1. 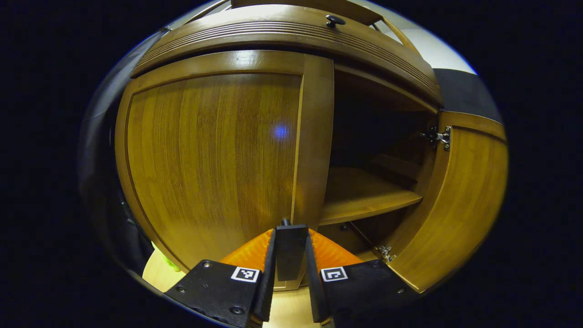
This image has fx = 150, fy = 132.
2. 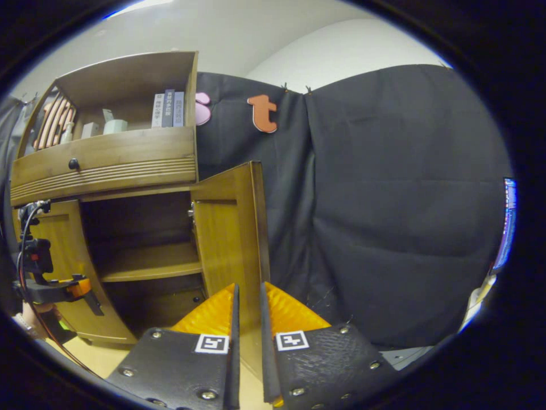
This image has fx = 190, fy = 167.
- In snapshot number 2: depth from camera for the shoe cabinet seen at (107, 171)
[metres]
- 0.254m
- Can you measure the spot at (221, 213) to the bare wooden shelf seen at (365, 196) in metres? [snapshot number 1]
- 0.239m
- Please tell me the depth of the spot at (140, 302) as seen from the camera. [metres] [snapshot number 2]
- 0.548m
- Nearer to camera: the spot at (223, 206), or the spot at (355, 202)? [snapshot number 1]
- The spot at (223, 206)
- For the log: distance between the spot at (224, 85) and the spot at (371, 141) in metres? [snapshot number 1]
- 0.438m
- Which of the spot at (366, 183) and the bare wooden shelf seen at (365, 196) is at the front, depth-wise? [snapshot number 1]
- The bare wooden shelf seen at (365, 196)
